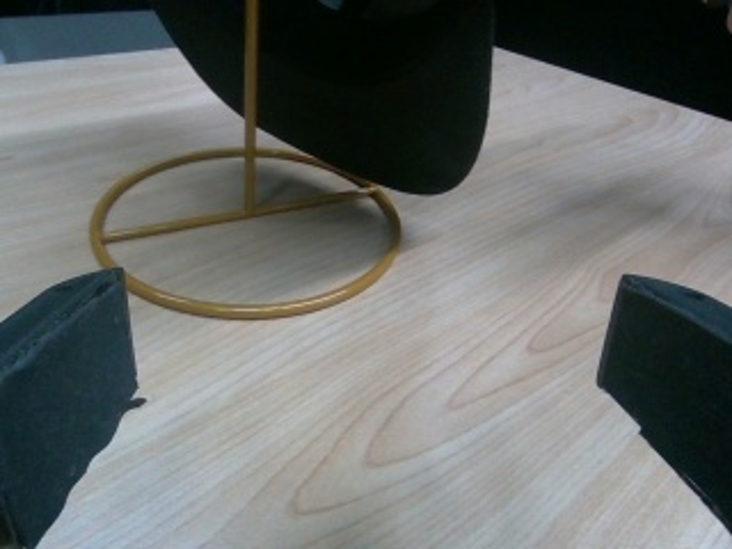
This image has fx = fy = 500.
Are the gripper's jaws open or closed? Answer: The gripper is open, with a wide gap between its jaws.
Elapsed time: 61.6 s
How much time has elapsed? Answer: The elapsed time is 61.6 s.
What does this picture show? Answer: A black item that looks like a cap hangs on a gold-coloured stand with a round base, on a light wood-grain table, with two dark gripper jaws in the foreground.
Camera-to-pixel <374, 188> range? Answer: 0.295 m from the camera.
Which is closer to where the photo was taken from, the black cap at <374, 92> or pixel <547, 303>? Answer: The closer one is the black cap at <374, 92>.
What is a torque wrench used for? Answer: It is used to tighten bolts or nuts to a specific torque.
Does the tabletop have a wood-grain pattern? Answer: Yes, it does.
